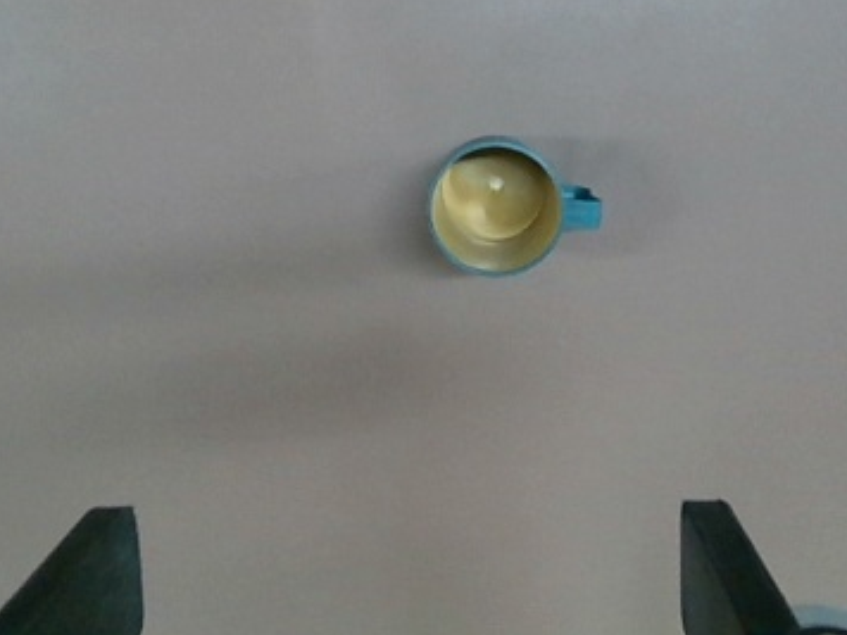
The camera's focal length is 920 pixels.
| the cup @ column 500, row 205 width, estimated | 0.089 m |
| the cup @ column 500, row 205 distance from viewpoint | 0.633 m |
